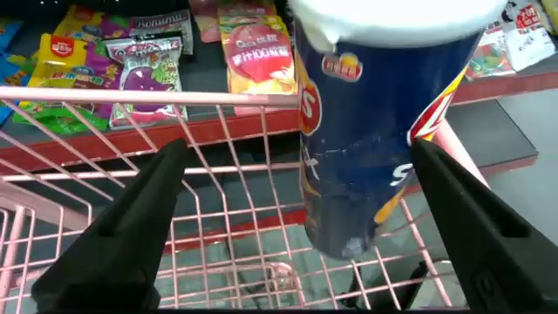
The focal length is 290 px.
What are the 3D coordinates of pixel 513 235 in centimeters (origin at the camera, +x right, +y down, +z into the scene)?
(6.9, 2.2, 8.2)

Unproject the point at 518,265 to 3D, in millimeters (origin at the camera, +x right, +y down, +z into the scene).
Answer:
(59, 26, 69)

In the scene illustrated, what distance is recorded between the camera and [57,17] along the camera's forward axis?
46.9 centimetres

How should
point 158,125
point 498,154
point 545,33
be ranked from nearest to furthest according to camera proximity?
point 158,125, point 545,33, point 498,154

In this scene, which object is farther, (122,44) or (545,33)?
(545,33)

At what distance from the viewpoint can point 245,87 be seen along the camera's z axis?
0.430 meters

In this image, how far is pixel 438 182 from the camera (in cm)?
10.6

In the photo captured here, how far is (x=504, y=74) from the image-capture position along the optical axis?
52.7 cm

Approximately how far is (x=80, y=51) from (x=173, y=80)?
0.496ft

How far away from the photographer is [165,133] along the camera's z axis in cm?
38.9

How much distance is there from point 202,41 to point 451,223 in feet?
1.619

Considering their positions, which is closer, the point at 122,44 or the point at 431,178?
the point at 431,178

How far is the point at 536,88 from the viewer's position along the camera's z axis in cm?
58.9

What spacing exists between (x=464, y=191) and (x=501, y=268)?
2.8 cm

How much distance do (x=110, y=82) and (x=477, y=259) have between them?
18.54 inches

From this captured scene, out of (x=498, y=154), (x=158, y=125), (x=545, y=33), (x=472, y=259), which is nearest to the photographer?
(x=472, y=259)

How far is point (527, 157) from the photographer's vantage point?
0.967 meters

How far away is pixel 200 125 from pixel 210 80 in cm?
10.3

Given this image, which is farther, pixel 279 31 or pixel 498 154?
pixel 498 154

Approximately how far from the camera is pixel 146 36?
41.9 centimetres

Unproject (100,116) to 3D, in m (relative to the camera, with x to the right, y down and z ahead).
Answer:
(-0.245, -0.061, 0.377)

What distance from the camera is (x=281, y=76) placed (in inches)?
17.31

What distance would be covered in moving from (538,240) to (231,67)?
1.396ft
